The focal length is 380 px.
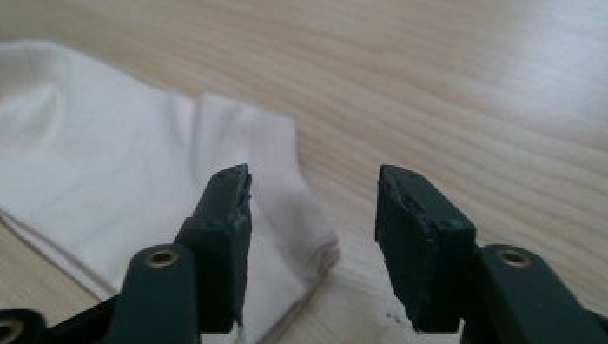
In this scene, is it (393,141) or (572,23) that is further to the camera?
(572,23)

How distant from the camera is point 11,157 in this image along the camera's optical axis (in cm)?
16.9

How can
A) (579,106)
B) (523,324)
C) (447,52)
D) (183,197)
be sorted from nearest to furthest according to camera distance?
(523,324)
(183,197)
(579,106)
(447,52)

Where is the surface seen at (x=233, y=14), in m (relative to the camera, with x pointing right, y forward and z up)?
(-0.041, 0.217, 0.091)

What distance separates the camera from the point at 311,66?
0.627 ft

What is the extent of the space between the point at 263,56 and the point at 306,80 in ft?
0.10

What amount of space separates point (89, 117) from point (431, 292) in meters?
0.17

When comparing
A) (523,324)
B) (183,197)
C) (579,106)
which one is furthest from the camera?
(579,106)

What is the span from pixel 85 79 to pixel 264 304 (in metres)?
0.15

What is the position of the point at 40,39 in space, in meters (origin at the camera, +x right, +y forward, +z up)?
(-0.156, 0.215, 0.079)

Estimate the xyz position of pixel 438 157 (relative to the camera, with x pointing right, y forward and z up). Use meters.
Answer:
(0.055, 0.159, 0.006)

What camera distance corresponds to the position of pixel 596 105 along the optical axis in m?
0.17

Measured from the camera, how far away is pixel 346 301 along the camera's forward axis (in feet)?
0.43

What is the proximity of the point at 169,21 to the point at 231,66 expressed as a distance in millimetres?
58

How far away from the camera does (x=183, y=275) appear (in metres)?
0.06

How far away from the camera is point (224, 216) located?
0.07 m

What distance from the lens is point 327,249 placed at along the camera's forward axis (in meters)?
0.14

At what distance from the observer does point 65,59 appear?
194 mm

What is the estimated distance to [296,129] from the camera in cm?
17.0

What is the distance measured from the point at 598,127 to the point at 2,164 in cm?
26.4

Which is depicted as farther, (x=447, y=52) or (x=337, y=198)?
(x=447, y=52)

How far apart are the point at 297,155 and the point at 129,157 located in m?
0.08
